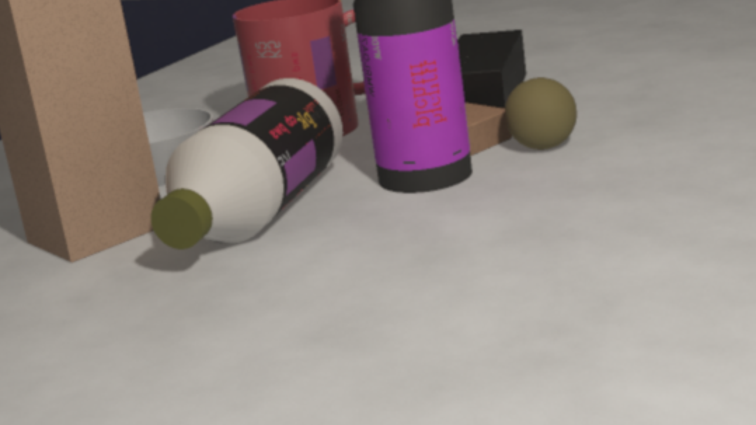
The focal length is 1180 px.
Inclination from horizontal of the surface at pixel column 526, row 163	0°
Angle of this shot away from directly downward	70°
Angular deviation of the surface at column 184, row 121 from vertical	14°
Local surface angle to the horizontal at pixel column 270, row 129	43°
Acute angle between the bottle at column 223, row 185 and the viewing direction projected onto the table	22°
